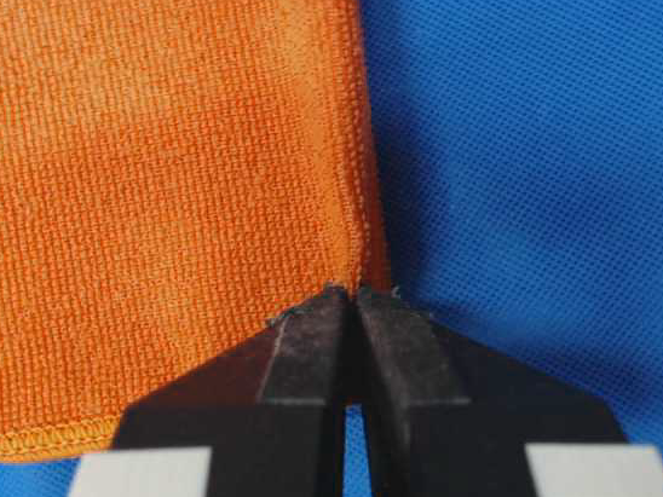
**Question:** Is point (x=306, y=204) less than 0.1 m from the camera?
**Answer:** No.

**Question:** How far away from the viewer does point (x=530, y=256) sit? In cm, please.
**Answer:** 16.7

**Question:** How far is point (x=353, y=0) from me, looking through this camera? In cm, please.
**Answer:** 16.9

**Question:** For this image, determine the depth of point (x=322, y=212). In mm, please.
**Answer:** 167

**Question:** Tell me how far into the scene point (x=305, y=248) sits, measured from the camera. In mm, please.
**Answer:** 166

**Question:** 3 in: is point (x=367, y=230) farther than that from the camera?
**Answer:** Yes.

